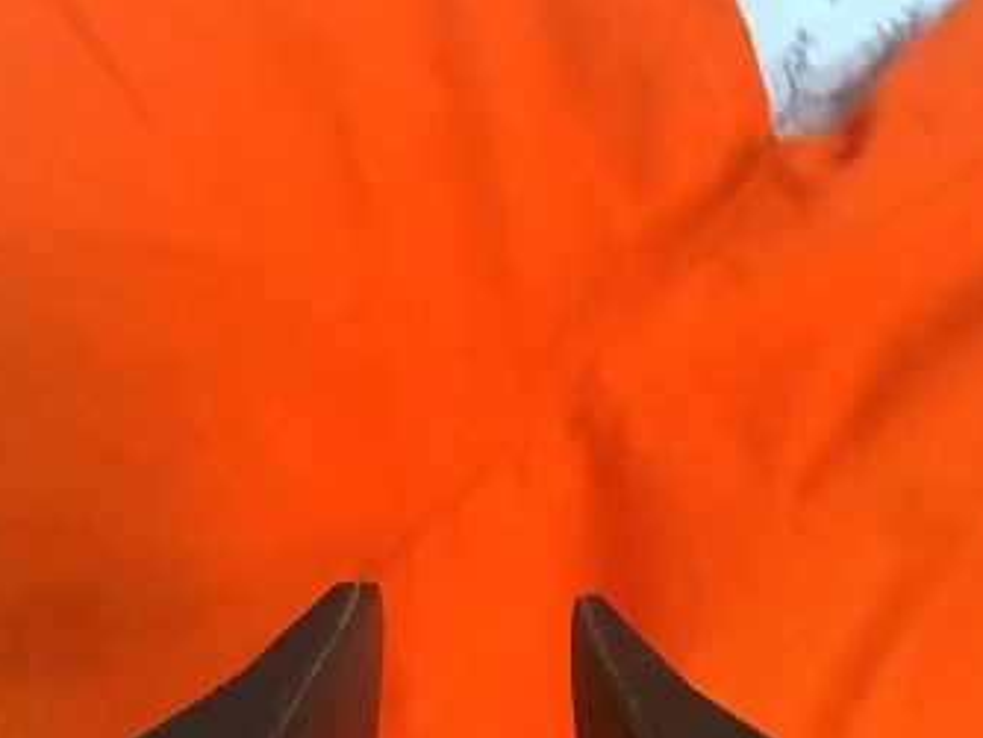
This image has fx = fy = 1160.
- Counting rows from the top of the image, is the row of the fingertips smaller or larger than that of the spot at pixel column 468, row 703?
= smaller
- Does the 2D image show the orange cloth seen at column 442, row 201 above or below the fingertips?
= above
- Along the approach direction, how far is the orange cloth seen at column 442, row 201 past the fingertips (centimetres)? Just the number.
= 10.7
